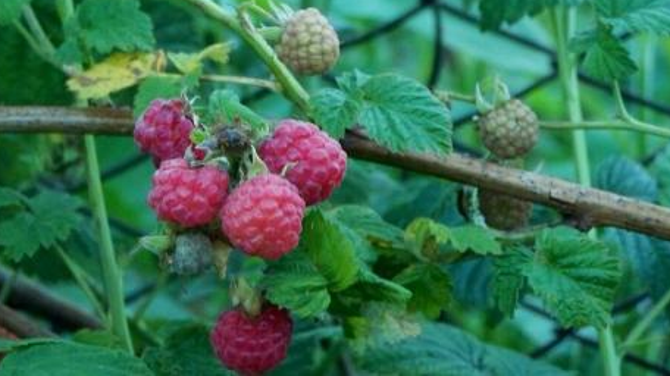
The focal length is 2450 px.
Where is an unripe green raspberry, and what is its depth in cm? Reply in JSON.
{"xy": [309, 43], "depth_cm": 53.3}
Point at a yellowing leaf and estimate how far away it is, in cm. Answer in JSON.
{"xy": [115, 74], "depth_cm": 55.8}
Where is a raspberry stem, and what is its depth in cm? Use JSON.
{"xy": [254, 46], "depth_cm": 52.8}
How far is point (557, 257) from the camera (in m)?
0.532
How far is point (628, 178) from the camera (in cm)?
62.7
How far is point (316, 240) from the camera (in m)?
0.501
